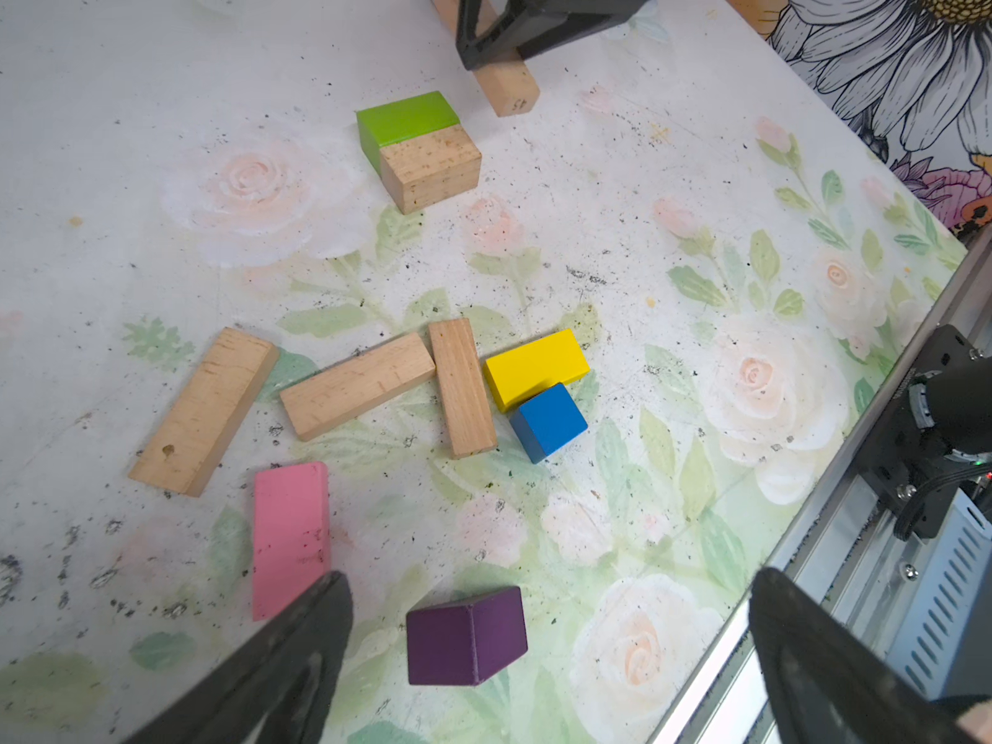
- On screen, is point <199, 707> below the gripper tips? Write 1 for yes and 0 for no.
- 1
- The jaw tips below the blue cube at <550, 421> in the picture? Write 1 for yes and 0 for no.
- 1
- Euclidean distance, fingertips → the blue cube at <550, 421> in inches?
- 5 inches
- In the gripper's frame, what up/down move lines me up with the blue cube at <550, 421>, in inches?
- 2 inches down
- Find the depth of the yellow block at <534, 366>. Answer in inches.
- 10 inches
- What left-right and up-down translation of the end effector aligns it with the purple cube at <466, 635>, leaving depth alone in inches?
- 1 inch to the left; 4 inches down
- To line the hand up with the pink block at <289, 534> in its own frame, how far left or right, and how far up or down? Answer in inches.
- 5 inches to the left / 3 inches down
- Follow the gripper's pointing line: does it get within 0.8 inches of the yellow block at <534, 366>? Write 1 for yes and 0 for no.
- 0
